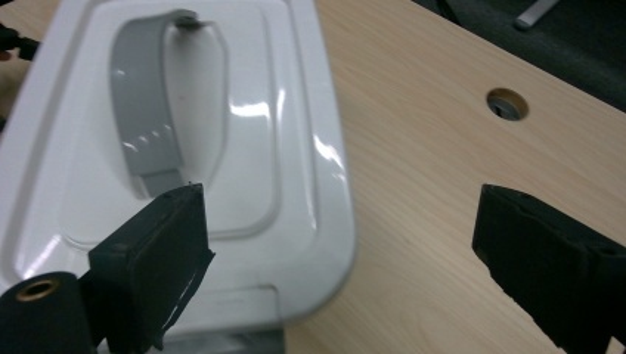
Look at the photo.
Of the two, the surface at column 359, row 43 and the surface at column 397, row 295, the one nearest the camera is the surface at column 397, row 295.
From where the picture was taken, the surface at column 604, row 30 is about 144.5 centimeters away.
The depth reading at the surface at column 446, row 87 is 37.3 centimeters.
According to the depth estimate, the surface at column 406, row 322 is 25.1 centimeters from the camera.
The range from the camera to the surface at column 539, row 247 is 7.1 centimeters.
